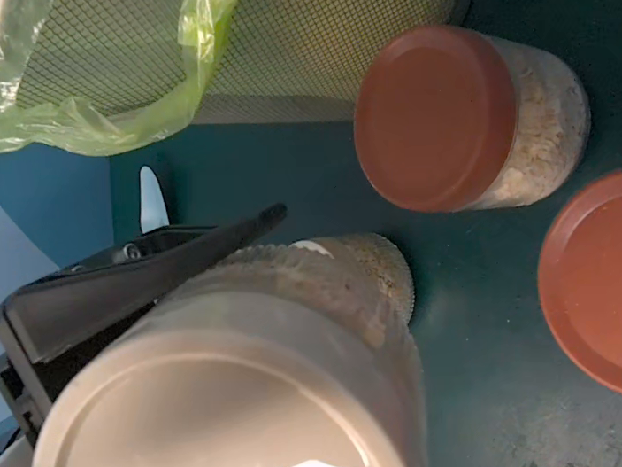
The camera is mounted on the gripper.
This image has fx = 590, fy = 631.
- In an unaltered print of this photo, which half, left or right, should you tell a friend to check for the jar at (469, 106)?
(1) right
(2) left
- 1
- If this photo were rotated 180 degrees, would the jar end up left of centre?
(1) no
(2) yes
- 2
